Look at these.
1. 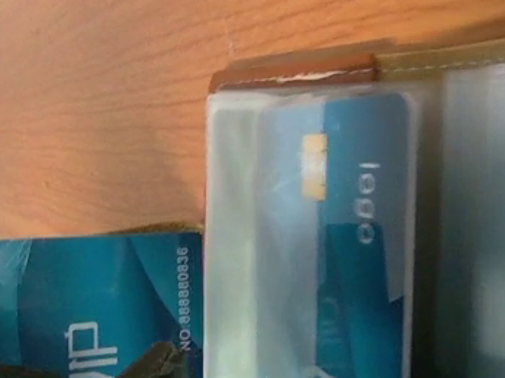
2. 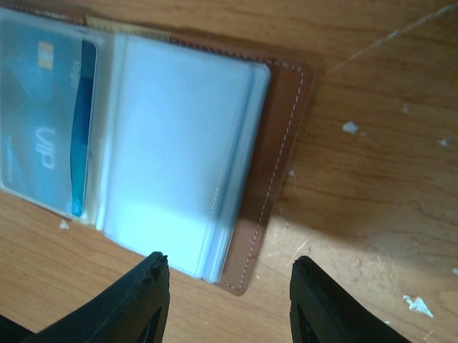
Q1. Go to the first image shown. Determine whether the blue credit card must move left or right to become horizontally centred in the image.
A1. left

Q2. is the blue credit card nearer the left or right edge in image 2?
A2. left

